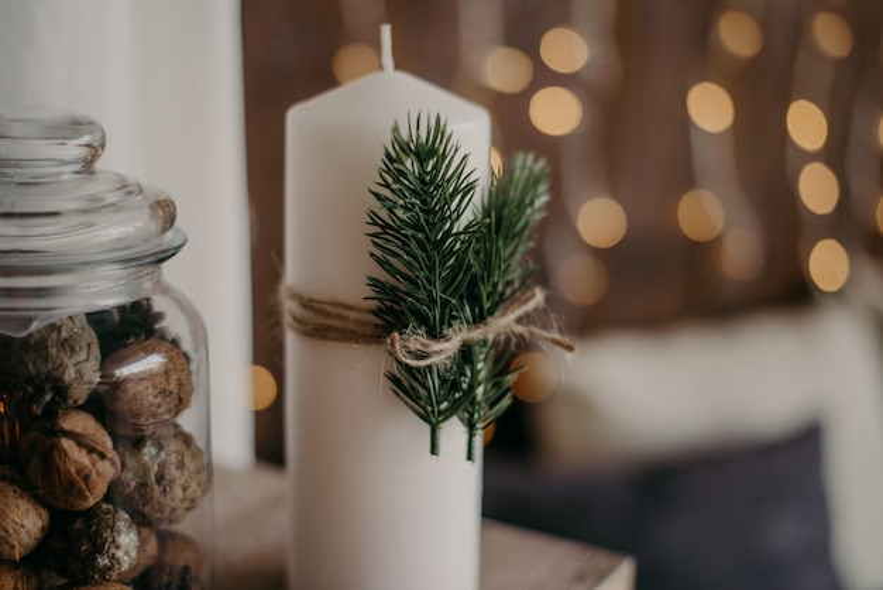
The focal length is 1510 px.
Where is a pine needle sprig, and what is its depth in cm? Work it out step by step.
Position in the image: (450, 267)
Opposite edges: (439, 117), (470, 459)
Span in pixels = sqrt((470 - 439)**2 + (459 - 117)**2) = 343 px
Physical span ~ 12.6 cm
Depth = focal length * physical span / span in pixels = 1510 * 12.6 / 343 = 55.5 cm
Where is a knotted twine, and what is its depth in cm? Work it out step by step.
Position in the image: (413, 339)
Opposite edges: (287, 322), (574, 345)
Span in pixels = sqrt((574 - 287)**2 + (345 - 322)**2) = 288 px
Physical span ~ 10.8 cm
Depth = focal length * physical span / span in pixels = 1510 * 10.8 / 288 = 56.6 cm
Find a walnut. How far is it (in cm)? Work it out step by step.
Position in the image: (69, 459)
Opposite edges: (44, 417), (93, 504)
Span in pixels = sqrt((93 - 44)**2 + (504 - 417)**2) = 100 px
Physical span ~ 3.4 cm
Depth = focal length * physical span / span in pixels = 1510 * 3.4 / 100 = 51.3 cm
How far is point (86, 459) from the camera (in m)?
0.51
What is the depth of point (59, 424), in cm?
50.7
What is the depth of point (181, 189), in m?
0.81
